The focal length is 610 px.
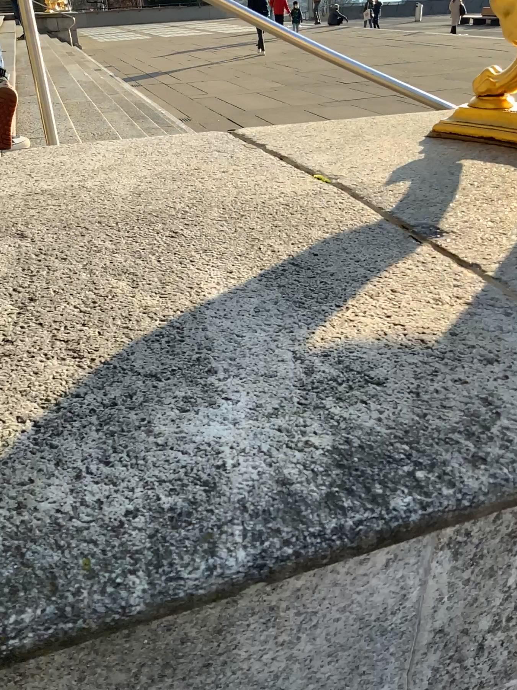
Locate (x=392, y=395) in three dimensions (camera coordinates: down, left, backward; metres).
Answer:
(0.05, -0.12, -0.56)

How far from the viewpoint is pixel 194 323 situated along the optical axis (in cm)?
67

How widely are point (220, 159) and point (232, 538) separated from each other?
1040mm

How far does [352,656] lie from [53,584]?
46cm

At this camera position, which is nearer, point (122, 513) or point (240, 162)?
point (122, 513)

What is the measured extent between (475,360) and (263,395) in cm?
22

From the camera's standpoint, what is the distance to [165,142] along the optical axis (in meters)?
1.52

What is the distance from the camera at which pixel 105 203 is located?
1.04 m

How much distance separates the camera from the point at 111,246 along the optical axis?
86 cm

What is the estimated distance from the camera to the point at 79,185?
116 cm

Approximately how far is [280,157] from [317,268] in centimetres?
65

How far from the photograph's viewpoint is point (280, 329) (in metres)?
0.66

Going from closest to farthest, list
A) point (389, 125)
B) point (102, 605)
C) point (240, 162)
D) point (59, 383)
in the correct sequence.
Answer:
point (102, 605) → point (59, 383) → point (240, 162) → point (389, 125)

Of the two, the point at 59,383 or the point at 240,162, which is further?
the point at 240,162

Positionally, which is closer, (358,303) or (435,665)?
(358,303)

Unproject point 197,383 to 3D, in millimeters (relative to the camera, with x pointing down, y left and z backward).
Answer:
(37, 58, -577)

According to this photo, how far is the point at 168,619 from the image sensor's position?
581 mm

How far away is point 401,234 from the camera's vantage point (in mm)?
886

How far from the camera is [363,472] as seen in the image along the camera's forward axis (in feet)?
1.56

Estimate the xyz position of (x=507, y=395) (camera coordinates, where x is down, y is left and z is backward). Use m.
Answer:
(0.05, -0.23, -0.56)

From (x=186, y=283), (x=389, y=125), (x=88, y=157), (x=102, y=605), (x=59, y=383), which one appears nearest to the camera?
(x=102, y=605)

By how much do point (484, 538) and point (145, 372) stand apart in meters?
0.43

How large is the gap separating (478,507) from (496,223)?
587 millimetres
